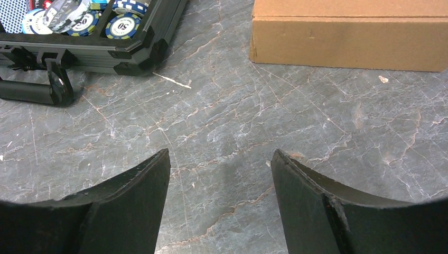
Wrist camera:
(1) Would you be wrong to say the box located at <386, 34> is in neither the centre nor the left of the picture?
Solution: no
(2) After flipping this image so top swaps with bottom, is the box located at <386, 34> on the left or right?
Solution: right
